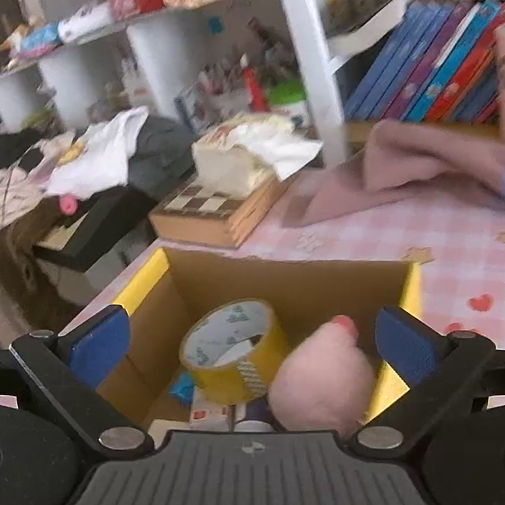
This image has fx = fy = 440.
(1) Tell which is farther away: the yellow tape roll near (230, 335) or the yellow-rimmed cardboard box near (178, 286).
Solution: It would be the yellow-rimmed cardboard box.
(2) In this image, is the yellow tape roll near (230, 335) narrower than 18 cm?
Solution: Yes.
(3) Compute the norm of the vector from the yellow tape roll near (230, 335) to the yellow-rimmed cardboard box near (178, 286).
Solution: Close to 89 mm.
